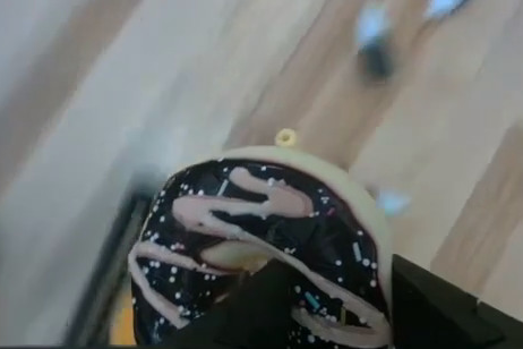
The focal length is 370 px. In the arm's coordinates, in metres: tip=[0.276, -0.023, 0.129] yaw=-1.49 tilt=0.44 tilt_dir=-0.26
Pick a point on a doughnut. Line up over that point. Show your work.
Doughnut: pixel (247, 245)
Where the gripper would land: (339, 271)
Gap right in the picture: about -0.027 m
Gap up in the picture: about 0.008 m
Picture right, in the arm's axes = (cos(yaw), sin(yaw)) = (cos(-1.49), sin(-1.49)) = (0.081, -0.997)
Picture up, in the arm's axes = (-sin(yaw), cos(yaw)) = (0.997, 0.081)
Move = gap right * picture right + gap up * picture up = -0.027 * (0.081, -0.997) + 0.008 * (0.997, 0.081) = (0.006, 0.028) m
Goal = tip + move = (0.276, -0.023) + (0.006, 0.028) = (0.282, 0.005) m
Distance to move = sqrt(0.006^2 + 0.028^2) = 0.029 m
Lined up already (within 0.02 m)? 0.029 >= 0.02, so no
